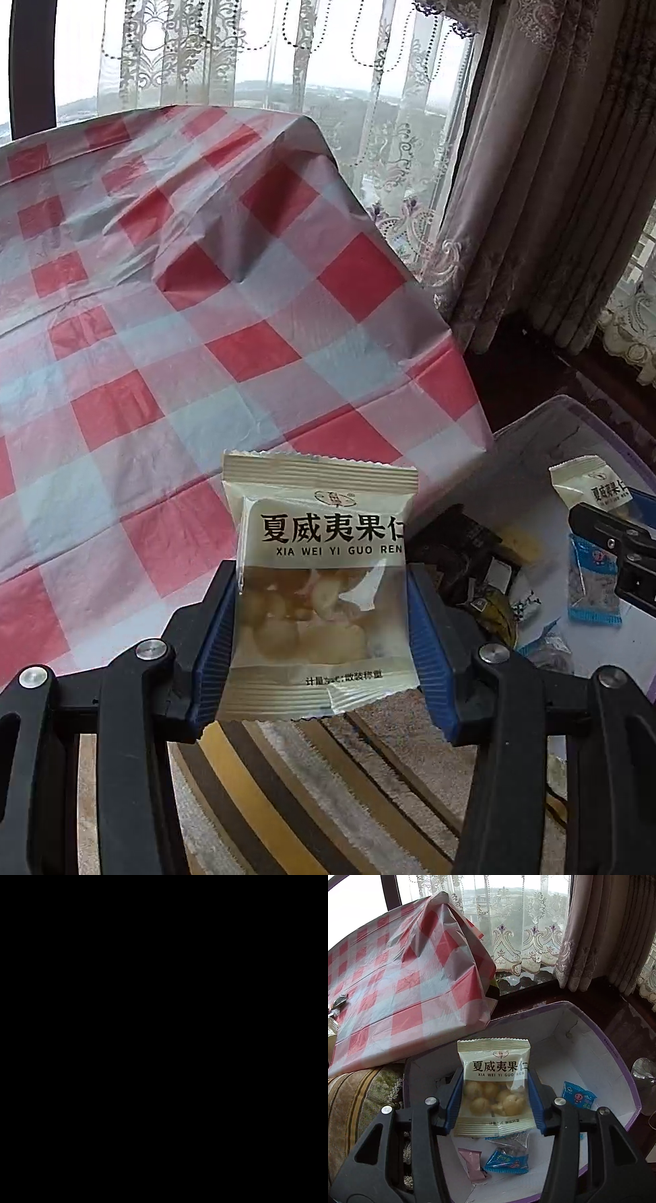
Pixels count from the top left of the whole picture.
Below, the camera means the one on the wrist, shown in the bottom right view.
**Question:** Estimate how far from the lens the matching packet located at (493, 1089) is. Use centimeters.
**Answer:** ~11.0 centimeters

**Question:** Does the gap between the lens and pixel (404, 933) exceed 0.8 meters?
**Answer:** no

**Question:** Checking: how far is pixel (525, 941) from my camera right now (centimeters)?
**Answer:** ~82.1 centimeters

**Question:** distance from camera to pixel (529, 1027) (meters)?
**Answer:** ~0.280 meters

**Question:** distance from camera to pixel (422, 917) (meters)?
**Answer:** ~0.255 meters

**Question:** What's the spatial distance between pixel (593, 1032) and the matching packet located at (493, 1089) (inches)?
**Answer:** ~8.6 inches

